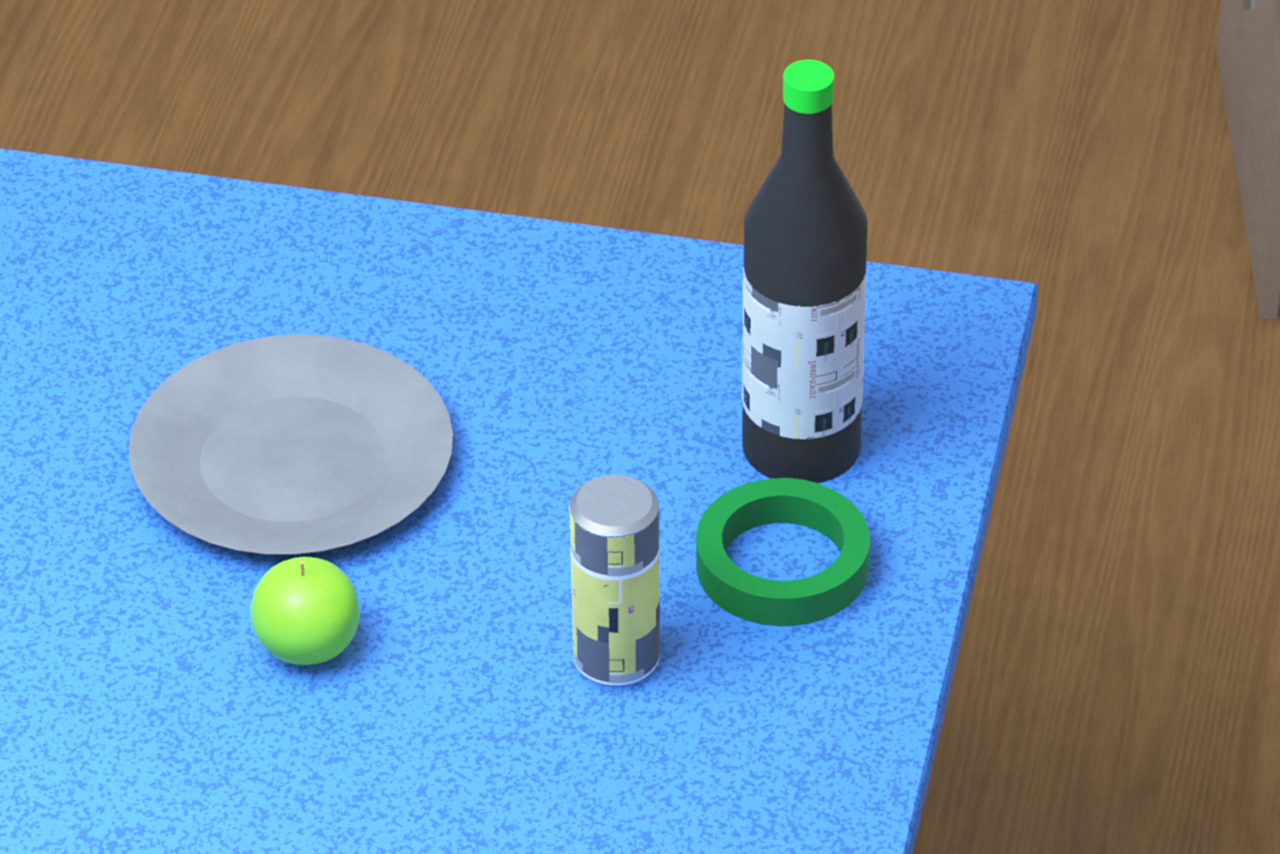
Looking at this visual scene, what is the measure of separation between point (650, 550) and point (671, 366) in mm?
304

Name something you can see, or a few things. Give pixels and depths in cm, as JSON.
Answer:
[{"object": "bottle", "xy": [804, 298], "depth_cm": 313.1}, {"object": "can", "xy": [615, 579], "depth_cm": 304.0}]

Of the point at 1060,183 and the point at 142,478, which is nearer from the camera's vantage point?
the point at 142,478

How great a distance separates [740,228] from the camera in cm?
437.6

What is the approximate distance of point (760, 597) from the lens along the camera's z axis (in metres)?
3.130

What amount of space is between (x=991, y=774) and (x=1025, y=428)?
0.392m

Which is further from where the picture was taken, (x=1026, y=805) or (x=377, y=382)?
(x=1026, y=805)

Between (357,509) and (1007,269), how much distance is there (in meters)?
1.238

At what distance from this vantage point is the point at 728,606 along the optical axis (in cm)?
314.9

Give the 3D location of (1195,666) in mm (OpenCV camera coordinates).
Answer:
(433, 187, 3985)

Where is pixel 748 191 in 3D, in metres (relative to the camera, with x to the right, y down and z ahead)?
(0.094, -0.203, 4.412)

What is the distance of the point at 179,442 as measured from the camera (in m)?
3.256

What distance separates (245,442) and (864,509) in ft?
1.305

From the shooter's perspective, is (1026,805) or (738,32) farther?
(738,32)

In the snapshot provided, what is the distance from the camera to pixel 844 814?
9.932 ft

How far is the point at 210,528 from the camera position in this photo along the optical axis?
3.190 metres

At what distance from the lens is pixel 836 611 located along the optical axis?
3.150 metres

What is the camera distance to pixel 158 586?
3173 mm
